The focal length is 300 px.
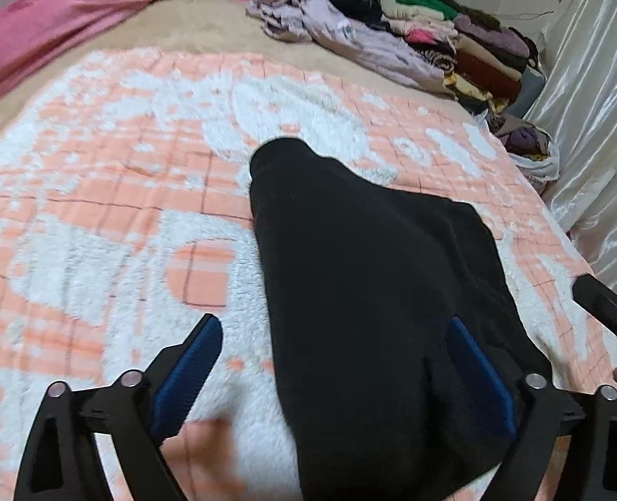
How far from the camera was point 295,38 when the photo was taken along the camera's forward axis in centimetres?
61.8

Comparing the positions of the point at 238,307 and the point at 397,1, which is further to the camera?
the point at 397,1

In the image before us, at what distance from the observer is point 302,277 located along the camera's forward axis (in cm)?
16.5

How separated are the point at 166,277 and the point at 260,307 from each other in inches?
2.65

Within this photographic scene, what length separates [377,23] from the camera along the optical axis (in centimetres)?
122.5

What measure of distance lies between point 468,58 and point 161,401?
6.003 feet

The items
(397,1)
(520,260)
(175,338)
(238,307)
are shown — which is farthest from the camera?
(397,1)

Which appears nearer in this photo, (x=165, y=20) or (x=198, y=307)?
(x=198, y=307)

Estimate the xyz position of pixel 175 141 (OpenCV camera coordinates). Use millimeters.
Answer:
(-134, -106, 262)

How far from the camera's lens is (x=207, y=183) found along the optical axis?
9.51 inches

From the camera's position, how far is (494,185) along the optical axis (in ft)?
1.42

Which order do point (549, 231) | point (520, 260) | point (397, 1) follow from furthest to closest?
point (397, 1)
point (549, 231)
point (520, 260)

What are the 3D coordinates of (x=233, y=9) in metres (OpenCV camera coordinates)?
(-0.287, -0.847, 0.776)

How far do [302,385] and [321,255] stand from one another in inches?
2.85

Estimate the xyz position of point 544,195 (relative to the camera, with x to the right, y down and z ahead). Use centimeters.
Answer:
(124.0, -28.1, 119.0)

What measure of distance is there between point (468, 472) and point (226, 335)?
0.548 ft

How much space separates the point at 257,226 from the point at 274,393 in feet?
0.36

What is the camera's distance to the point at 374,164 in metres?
0.34

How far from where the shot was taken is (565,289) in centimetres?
31.6

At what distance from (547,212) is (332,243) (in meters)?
0.56

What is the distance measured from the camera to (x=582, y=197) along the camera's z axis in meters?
0.97

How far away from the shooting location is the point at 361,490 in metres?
0.10
